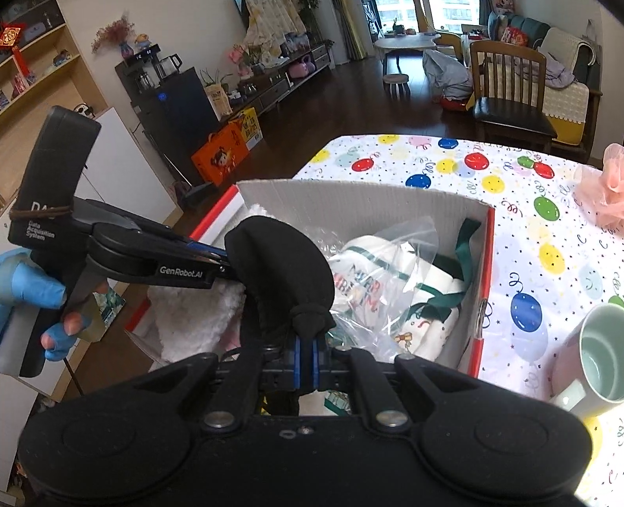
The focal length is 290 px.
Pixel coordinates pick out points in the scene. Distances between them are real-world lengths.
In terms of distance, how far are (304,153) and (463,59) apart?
8.618 feet

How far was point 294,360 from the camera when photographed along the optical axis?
3.80 inches

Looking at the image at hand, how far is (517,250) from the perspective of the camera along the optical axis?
290mm

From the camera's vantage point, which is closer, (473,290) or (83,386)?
(473,290)

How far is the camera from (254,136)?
7.867 feet

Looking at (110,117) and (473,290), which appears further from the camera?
(110,117)

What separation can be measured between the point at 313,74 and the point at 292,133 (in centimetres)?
153.7

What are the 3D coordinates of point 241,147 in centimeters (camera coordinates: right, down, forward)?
(-57.5, -87.6, 225.9)

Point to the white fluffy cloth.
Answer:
(195, 313)

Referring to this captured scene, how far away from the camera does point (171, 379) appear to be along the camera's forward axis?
7.2 cm

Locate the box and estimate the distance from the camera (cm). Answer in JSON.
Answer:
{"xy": [352, 199], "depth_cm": 28.3}

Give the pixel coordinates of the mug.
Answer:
(600, 352)

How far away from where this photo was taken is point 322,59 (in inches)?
134.87

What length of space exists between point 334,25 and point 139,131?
132.06 inches

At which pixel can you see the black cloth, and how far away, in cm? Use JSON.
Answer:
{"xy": [281, 266], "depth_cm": 14.3}

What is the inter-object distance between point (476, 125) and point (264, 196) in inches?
51.43

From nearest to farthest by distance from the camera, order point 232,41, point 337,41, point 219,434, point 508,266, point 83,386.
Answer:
1. point 219,434
2. point 508,266
3. point 83,386
4. point 232,41
5. point 337,41

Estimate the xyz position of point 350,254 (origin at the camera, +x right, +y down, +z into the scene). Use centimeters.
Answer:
(3.4, 0.1, 25.9)

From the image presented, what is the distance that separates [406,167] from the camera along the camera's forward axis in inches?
17.59

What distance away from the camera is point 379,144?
51.4 cm

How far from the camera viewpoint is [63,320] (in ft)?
0.474
